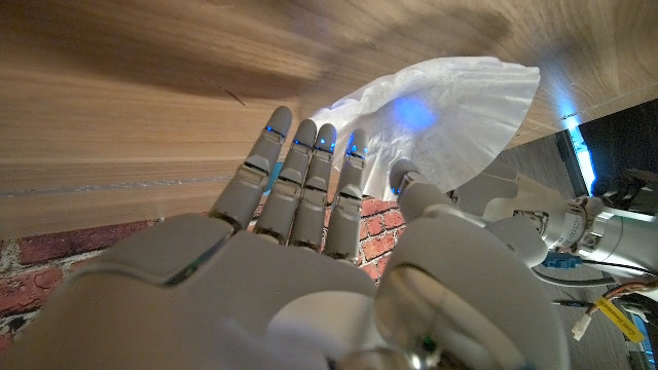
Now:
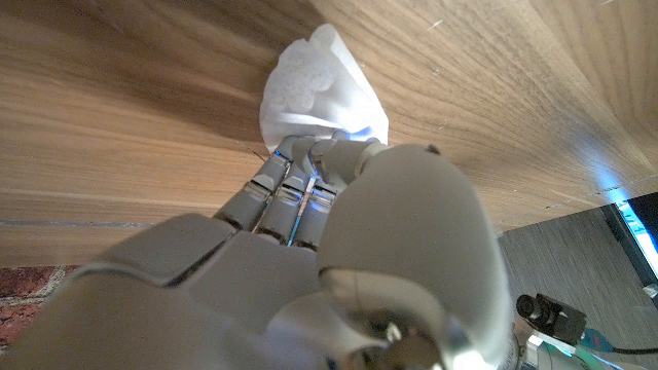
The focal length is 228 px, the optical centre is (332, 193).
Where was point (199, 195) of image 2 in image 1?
[166, 148]
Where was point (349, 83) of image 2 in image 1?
out of view
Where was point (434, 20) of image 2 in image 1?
out of view
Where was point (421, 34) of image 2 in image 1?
out of view
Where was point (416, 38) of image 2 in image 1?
out of view
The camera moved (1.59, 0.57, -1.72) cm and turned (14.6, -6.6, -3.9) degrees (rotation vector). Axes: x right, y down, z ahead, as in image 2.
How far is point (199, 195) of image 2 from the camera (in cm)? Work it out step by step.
Same point in image 1: (166, 148)
Lens distortion: small
Without the rotation = (166, 148) rotated by (-14.6, 6.6, 3.9) degrees = (207, 198)
Disparity in x = 207 - 199 = 8 px, too small to triangulate
Estimated depth ≈ 21.1 cm
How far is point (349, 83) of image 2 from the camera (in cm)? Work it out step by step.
Same point in image 1: out of view, so can't triangulate
Estimated depth ≈ 11.4 cm
